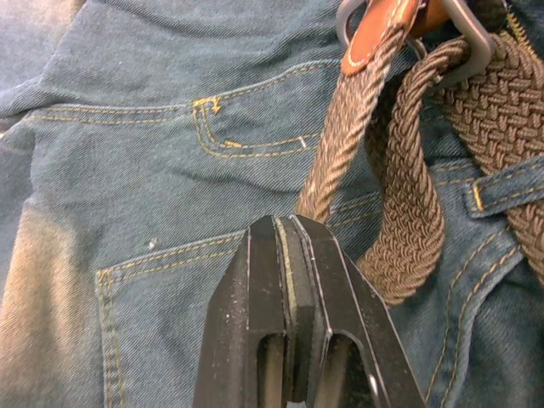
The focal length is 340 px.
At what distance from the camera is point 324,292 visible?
0.063 meters

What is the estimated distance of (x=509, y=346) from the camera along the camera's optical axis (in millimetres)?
104

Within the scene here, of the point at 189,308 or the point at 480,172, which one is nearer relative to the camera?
the point at 480,172

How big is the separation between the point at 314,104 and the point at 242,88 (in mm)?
39

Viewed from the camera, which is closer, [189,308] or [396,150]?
[396,150]

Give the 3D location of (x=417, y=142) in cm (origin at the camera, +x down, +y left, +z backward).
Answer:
(-1.9, -4.6, -10.3)

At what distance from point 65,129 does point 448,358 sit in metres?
0.221

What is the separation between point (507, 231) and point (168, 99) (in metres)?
0.170

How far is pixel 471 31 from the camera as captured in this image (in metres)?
0.094

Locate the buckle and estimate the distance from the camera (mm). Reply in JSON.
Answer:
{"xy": [465, 31], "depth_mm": 95}

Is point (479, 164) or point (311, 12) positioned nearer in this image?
point (479, 164)

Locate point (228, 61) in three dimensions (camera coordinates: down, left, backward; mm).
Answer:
(-74, 22, -173)

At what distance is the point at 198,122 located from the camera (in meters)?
0.174

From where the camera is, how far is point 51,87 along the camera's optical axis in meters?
0.199

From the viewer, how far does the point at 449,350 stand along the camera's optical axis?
11.2 centimetres

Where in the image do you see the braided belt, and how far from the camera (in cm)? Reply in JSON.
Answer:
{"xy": [408, 229], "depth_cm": 11.0}

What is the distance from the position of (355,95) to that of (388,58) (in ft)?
0.044

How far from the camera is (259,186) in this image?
156 mm

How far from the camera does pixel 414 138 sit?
10.3 centimetres
